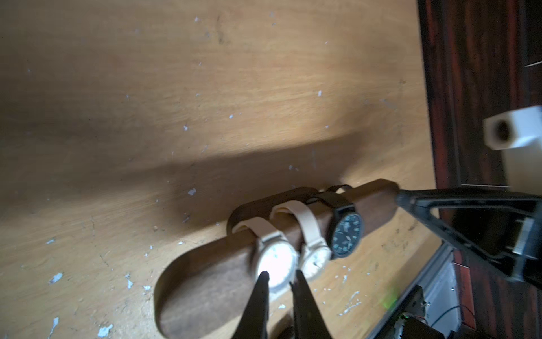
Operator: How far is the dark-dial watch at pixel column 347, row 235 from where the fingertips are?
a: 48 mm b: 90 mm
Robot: b: 90 mm
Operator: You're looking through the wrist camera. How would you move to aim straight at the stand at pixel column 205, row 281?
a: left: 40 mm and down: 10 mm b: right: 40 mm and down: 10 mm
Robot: a: left: 40 mm and down: 10 mm
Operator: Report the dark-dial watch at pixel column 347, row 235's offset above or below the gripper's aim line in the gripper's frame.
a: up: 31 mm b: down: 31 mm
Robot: b: down: 31 mm
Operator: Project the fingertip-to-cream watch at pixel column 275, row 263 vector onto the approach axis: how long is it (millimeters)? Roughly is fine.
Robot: 20 mm.
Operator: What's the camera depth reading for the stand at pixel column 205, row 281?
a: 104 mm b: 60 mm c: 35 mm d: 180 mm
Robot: a: 104 mm
